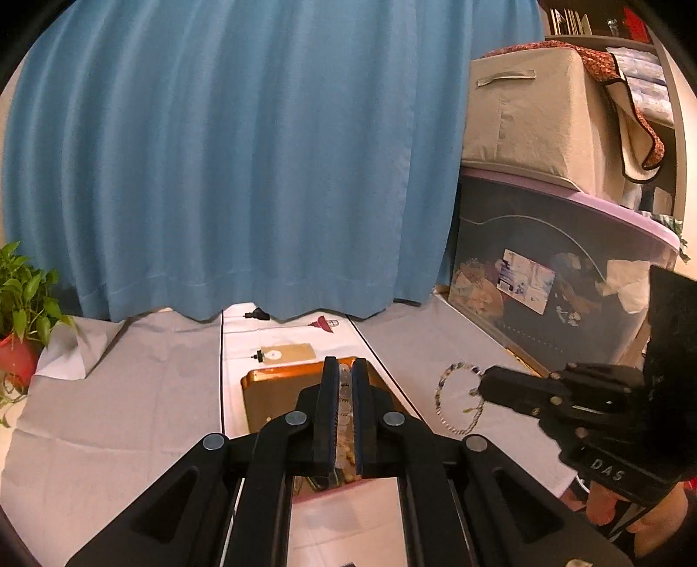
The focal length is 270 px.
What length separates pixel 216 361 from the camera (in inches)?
19.22

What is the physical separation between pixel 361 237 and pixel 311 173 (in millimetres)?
179

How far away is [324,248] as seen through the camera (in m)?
0.600

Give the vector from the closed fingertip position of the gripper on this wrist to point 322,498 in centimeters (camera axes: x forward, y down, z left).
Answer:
(14.3, 22.6, 3.1)

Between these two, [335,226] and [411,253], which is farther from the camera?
[411,253]

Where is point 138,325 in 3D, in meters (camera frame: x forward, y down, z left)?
(0.529, 0.075, 0.529)

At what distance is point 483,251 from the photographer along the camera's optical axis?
671 mm

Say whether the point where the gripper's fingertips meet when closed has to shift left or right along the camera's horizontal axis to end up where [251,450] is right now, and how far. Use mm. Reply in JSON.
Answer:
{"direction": "left", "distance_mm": 28}

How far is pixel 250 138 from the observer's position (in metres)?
0.479

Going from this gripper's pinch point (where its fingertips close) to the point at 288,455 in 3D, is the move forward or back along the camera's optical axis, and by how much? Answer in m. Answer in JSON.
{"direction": "back", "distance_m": 0.064}

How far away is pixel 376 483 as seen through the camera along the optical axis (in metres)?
0.301

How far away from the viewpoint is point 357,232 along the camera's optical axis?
586 millimetres

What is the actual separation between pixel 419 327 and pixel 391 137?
47.7 cm

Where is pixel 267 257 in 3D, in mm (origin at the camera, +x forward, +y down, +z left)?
(576, -86, 175)

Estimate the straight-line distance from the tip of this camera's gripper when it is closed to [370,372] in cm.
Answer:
40.5

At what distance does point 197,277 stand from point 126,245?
194 millimetres

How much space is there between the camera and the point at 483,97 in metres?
0.459

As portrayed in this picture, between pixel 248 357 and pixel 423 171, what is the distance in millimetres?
602

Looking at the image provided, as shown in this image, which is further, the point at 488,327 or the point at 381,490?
the point at 488,327

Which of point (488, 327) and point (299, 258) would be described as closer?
point (299, 258)

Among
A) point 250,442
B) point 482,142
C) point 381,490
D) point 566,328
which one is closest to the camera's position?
point 250,442

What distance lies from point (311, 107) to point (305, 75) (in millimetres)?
76

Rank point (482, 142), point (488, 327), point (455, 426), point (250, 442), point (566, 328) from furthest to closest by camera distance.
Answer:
point (488, 327) → point (482, 142) → point (566, 328) → point (455, 426) → point (250, 442)

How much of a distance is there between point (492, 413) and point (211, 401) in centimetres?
51.4

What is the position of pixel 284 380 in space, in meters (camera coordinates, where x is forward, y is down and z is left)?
(0.474, 0.158, 0.115)

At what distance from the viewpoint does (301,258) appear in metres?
0.585

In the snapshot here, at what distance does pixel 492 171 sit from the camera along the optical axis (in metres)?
0.558
